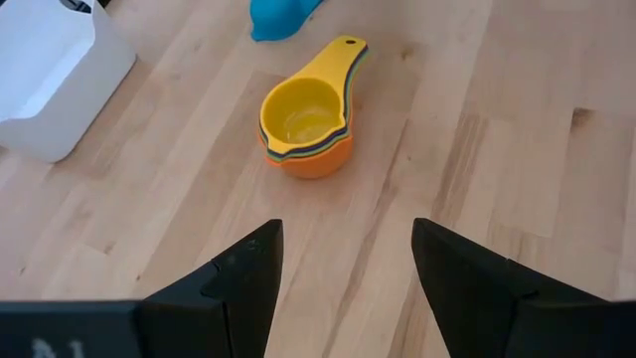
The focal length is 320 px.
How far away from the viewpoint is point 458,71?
0.332 metres

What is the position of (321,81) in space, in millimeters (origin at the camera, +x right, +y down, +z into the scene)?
(1, -88, 280)

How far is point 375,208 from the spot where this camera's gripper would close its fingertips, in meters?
0.185

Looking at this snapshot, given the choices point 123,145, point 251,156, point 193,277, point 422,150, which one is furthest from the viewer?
point 123,145

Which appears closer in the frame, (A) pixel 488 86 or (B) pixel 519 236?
(B) pixel 519 236

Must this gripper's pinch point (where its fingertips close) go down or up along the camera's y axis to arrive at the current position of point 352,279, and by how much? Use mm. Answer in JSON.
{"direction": "down", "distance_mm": 63}

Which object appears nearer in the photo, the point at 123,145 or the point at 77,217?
the point at 77,217

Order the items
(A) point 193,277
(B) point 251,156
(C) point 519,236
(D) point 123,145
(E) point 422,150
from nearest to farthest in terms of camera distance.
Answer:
(A) point 193,277, (C) point 519,236, (E) point 422,150, (B) point 251,156, (D) point 123,145

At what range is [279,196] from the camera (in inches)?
12.25

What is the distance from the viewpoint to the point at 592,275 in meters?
0.240

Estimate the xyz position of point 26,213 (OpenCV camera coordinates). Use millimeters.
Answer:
(-329, 35, 356)

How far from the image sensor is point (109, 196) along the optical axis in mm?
346

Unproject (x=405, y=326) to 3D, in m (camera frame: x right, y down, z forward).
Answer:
(0.066, 0.112, 0.248)

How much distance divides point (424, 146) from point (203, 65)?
28.7cm

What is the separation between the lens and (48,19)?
419 mm

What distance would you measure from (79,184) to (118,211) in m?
0.071

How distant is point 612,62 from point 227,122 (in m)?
0.391

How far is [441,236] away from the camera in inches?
3.58

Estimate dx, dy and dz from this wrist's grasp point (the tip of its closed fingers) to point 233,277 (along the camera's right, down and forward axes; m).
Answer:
(-0.028, 0.001, -0.044)

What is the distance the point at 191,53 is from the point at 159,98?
0.075 meters

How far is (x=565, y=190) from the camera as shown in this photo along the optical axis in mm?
267

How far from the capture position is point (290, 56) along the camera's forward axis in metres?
0.381

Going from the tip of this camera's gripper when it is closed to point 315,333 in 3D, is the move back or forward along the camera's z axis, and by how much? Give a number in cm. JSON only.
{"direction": "forward", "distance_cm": 14.7}

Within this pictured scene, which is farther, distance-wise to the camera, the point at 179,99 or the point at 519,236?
the point at 179,99

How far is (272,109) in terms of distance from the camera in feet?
0.932

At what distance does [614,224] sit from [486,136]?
11.8cm

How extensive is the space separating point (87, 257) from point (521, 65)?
478mm
